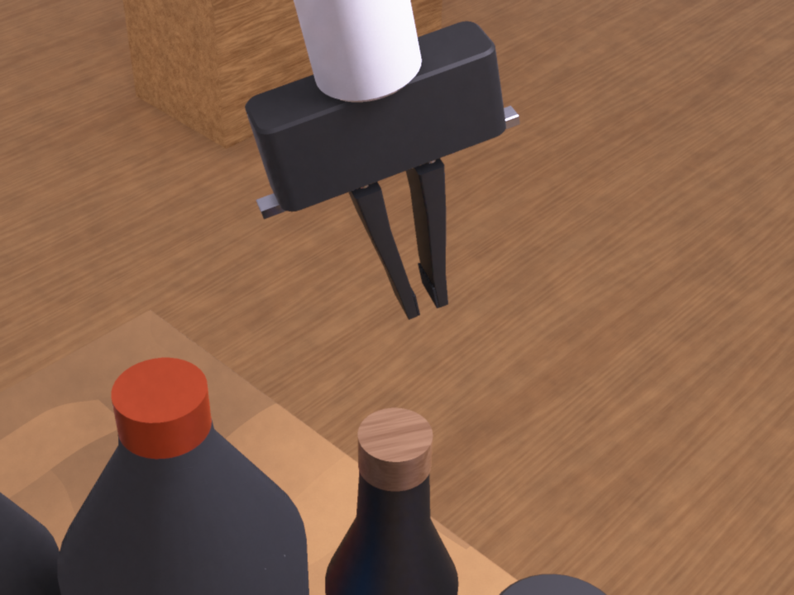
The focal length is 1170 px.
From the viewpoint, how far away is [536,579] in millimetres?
557

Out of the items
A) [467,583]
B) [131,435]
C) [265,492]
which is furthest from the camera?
[467,583]

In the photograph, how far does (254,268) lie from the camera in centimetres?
221.0

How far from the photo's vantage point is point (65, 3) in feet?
10.122

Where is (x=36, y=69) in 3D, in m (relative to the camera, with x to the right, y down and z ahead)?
(-0.863, -0.548, 2.804)

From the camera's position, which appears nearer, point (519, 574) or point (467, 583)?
point (467, 583)

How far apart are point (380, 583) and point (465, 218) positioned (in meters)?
1.882

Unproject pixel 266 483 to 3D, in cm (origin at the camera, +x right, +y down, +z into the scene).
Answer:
(-4.6, 6.6, 41.4)

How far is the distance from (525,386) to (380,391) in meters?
0.245

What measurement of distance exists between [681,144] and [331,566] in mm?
2218

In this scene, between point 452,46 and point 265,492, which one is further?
point 452,46

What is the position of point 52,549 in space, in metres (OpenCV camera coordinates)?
(-0.138, 0.101, 0.468)

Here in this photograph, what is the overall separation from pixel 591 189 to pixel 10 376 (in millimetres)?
1211

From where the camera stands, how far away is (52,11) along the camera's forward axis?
119.90 inches

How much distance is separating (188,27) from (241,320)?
0.703 m

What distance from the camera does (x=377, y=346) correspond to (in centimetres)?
204.1

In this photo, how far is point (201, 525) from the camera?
1.242ft

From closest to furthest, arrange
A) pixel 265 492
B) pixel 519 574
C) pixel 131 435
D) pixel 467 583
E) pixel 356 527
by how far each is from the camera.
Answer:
1. pixel 131 435
2. pixel 265 492
3. pixel 356 527
4. pixel 467 583
5. pixel 519 574

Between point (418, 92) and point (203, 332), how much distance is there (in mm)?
1588

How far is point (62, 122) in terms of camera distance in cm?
261.2

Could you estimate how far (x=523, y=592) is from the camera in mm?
551

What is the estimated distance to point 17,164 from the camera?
2474 mm

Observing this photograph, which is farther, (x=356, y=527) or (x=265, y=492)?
(x=356, y=527)
